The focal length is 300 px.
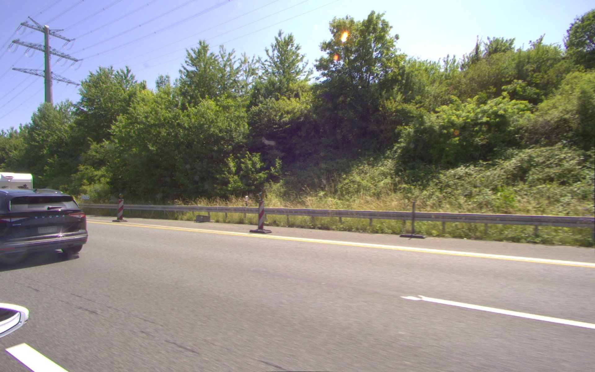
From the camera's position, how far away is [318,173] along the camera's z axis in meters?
19.0

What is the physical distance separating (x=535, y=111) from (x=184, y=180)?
2109 cm

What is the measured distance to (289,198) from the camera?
18.2 metres

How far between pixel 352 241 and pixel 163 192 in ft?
64.7

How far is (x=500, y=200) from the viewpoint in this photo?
11347 mm

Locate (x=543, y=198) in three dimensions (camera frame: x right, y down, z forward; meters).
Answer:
(9.22, 0.26, 11.41)

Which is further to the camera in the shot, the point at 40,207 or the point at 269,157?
the point at 269,157

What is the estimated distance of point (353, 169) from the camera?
17.9 m

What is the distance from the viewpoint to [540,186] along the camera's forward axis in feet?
39.1

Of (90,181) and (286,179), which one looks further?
(90,181)

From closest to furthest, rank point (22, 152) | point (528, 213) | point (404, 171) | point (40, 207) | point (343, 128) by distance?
point (40, 207), point (528, 213), point (404, 171), point (343, 128), point (22, 152)

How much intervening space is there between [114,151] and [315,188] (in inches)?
745

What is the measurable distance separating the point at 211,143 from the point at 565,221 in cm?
1933

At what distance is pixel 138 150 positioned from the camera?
23.7 m

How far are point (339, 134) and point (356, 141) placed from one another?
52.7 inches

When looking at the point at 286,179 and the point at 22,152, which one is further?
the point at 22,152

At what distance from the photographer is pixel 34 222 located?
626cm

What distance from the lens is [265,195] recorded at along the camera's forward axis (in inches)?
775

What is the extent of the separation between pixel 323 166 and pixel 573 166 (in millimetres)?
11824

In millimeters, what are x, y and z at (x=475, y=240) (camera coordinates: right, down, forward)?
(5711, 1517, 9806)

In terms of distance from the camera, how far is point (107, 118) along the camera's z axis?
3546cm

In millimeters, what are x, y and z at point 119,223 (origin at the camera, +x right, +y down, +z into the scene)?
(-8891, 1531, 15200)

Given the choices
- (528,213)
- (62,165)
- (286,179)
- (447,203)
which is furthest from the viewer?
(62,165)
